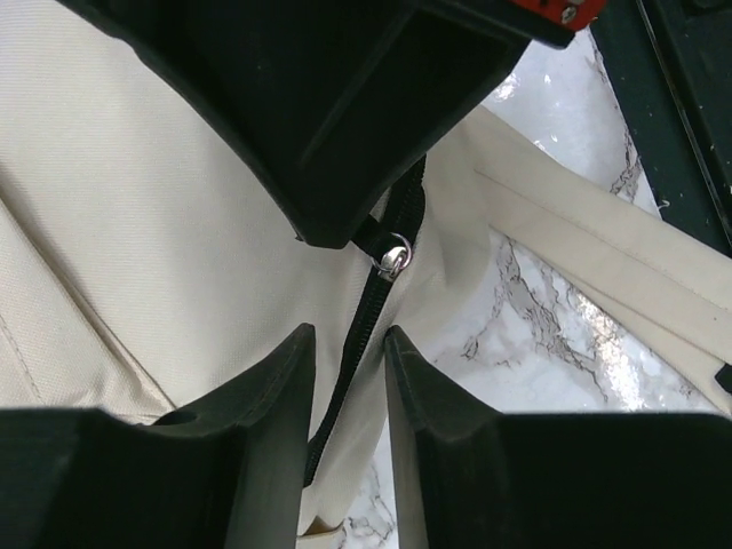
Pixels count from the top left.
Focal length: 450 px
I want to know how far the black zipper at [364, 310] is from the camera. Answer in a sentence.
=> It's about 14.6 centimeters away.
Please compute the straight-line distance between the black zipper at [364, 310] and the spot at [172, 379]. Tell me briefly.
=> roughly 7.8 centimeters
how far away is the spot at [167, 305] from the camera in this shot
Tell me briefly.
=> Maybe 16.4 centimeters.
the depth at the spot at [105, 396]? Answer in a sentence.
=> The depth is 16.0 centimeters.
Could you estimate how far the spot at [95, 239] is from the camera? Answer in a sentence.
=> Its depth is about 16.8 centimeters.
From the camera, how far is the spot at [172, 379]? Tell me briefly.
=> 16.5 centimeters.
